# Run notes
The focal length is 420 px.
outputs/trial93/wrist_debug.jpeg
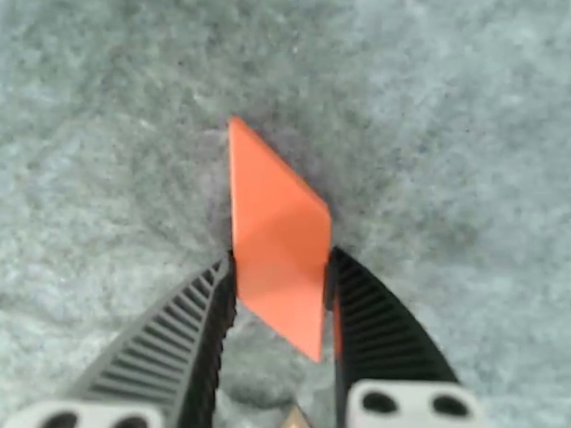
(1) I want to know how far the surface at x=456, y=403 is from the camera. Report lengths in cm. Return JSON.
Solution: {"result_cm": 7.5}
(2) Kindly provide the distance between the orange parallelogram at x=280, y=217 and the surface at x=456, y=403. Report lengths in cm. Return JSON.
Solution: {"result_cm": 5.8}
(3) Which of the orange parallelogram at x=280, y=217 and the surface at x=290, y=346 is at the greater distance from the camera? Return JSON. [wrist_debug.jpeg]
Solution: {"result": "surface at x=290, y=346"}
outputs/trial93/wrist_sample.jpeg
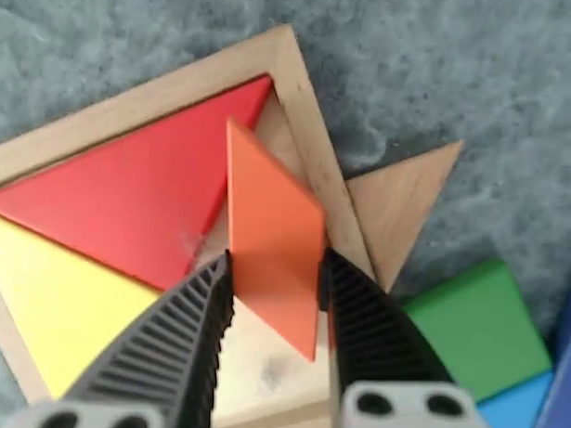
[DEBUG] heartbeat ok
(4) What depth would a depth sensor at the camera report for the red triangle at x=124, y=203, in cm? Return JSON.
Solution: {"result_cm": 12.4}
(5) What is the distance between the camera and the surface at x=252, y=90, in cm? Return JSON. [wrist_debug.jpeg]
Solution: {"result_cm": 10.6}
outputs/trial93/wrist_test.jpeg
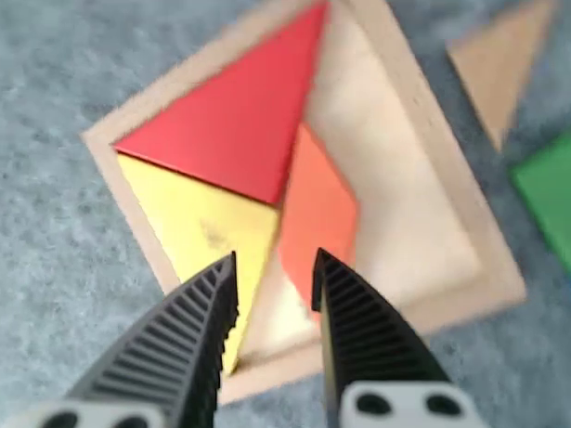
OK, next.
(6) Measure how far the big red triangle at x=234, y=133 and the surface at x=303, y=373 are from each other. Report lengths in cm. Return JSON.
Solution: {"result_cm": 9.3}
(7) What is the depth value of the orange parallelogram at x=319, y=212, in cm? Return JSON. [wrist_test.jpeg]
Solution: {"result_cm": 14.9}
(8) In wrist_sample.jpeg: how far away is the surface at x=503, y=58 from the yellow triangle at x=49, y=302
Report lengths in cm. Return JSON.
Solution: {"result_cm": 15.3}
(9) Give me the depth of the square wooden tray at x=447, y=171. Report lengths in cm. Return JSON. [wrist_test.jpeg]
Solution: {"result_cm": 13.9}
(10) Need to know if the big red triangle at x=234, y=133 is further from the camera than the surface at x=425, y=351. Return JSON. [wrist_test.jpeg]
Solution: {"result": true}
